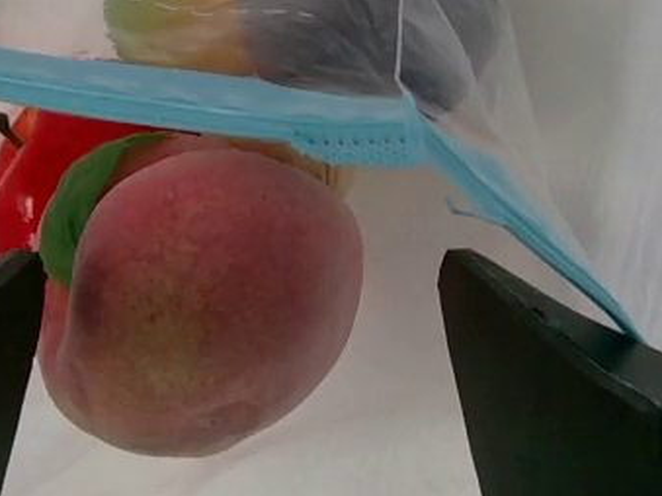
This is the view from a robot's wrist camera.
Input: Report the depth value at the peach at (202,311). Roughly is fine. Use a full sentence.
Output: The peach at (202,311) sits 13 centimetres from the camera.
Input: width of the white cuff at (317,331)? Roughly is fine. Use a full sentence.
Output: This photo doesn't show any white cuff.
